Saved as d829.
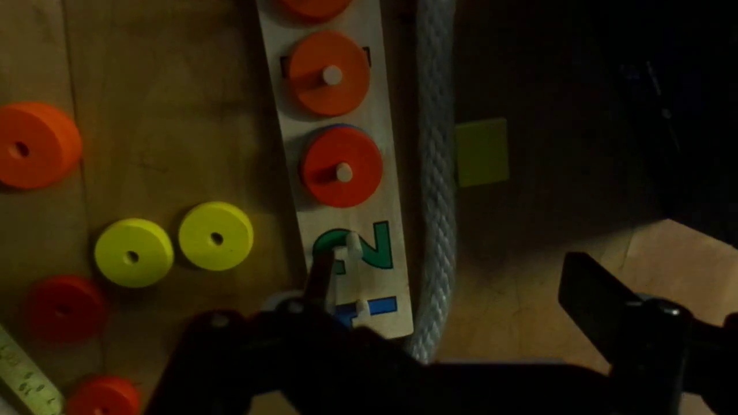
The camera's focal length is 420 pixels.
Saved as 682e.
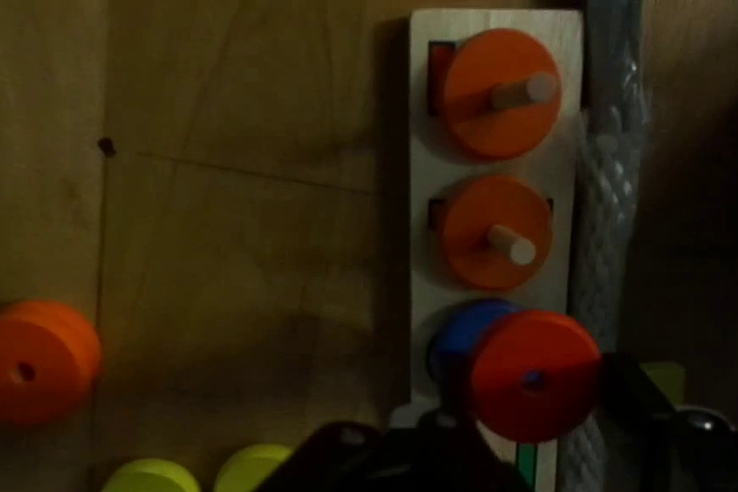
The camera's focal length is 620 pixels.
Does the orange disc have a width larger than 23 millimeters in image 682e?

yes

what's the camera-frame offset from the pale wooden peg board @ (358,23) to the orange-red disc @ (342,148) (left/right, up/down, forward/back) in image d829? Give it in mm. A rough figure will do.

left 7 / down 55 / forward 0

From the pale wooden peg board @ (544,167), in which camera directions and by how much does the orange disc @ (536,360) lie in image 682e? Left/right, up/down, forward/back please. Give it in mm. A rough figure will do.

left 9 / down 58 / back 35

